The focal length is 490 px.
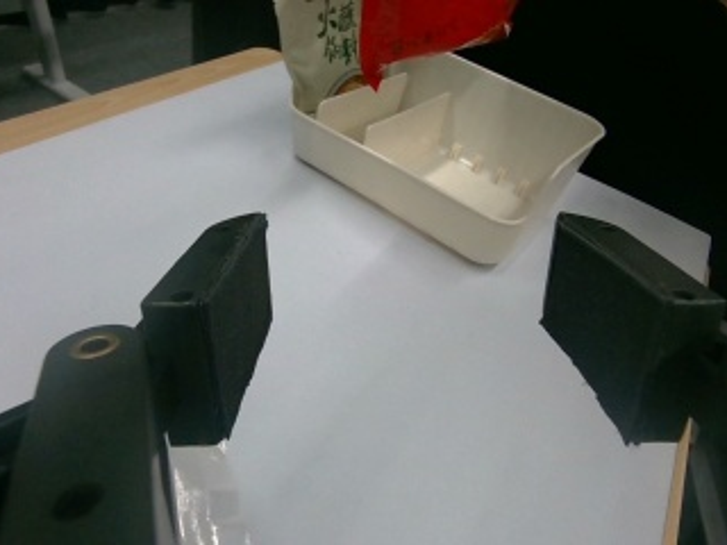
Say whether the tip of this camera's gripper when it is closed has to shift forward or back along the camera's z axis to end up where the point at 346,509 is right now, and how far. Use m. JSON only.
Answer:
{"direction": "forward", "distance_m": 0.129}

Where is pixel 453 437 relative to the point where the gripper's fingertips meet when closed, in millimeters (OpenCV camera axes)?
(42, 97, 167)

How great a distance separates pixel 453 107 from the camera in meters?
0.460

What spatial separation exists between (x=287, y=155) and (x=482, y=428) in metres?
0.290

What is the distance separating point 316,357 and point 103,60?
2.026 metres

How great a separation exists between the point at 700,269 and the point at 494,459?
0.306 metres

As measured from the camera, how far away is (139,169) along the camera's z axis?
1.305 ft

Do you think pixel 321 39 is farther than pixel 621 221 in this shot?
No

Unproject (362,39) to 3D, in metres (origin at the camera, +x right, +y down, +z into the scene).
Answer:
(0.000, -0.144, 0.305)

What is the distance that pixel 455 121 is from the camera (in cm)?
46.4

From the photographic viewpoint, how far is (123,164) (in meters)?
0.398

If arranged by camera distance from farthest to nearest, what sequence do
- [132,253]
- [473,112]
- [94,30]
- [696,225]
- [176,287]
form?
[94,30], [696,225], [473,112], [132,253], [176,287]

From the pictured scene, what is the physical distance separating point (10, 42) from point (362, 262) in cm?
215.0

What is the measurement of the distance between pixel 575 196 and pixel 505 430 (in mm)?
294

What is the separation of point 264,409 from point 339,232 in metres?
0.161

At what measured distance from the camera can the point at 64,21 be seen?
2.046 metres

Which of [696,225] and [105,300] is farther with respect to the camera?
[696,225]

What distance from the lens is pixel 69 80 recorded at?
1.718 meters

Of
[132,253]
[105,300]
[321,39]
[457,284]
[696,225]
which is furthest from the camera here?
[696,225]

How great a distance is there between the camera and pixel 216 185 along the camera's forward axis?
399 mm

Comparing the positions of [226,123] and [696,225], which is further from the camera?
[696,225]

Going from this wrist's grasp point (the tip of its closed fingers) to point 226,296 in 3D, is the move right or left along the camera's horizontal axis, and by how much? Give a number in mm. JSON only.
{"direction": "left", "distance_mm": 30}

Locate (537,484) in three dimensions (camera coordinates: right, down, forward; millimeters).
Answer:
(94, 115, 262)

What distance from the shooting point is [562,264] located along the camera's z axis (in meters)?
0.099

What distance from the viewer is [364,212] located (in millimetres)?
406

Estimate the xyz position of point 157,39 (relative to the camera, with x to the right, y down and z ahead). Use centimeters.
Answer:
(-85.9, -97.5, 208.1)

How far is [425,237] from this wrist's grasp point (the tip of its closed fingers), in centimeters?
29.3
